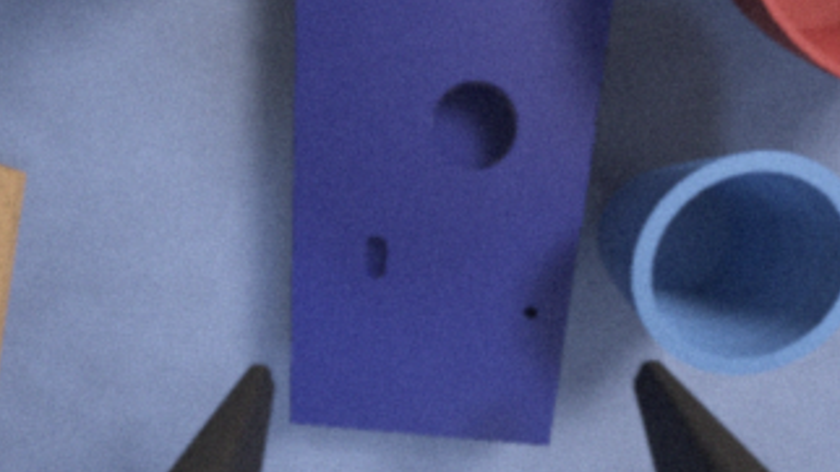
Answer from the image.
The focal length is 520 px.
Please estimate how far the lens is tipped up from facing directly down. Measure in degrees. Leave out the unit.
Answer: 10
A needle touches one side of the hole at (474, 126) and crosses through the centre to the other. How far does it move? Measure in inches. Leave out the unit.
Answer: 1.1
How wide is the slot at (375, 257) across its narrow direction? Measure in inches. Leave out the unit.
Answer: 0.3
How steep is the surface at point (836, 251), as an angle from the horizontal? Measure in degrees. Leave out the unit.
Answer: 84
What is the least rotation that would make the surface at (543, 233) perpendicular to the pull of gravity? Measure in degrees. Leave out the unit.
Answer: 0
